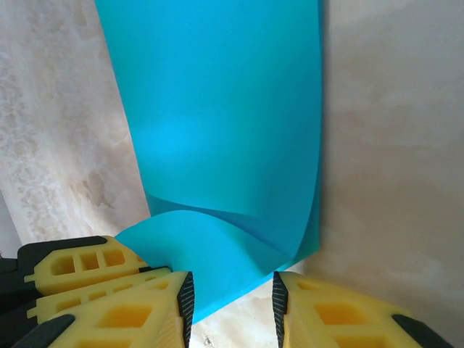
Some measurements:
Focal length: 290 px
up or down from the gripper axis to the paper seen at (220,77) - up
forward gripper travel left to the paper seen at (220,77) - 2.9 cm
